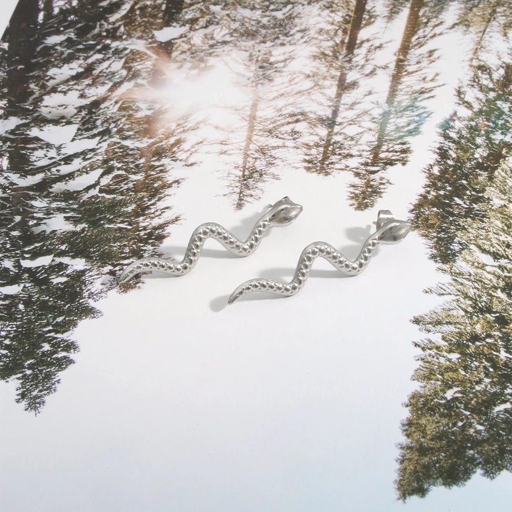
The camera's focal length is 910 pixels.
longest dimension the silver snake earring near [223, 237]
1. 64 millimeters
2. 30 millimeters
2
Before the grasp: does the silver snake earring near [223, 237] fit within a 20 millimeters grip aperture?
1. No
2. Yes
2
